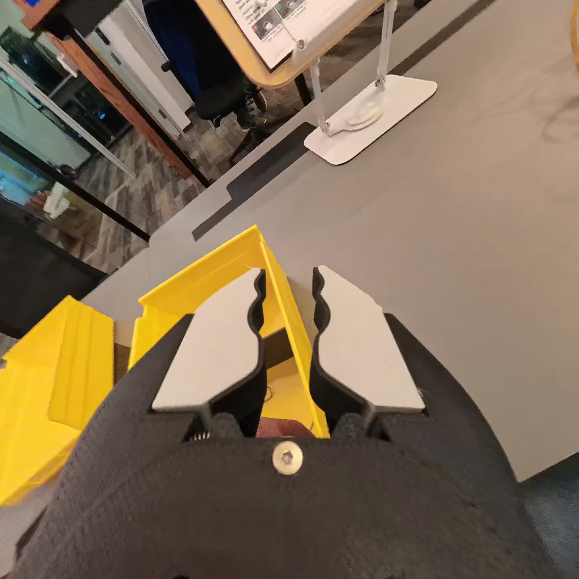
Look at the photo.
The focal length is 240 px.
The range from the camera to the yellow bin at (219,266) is 34.8 cm.
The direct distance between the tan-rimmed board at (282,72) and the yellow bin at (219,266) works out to 30.2 cm.
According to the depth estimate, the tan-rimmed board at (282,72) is 35.9 cm from the camera.
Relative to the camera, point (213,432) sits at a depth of 5.6 cm.
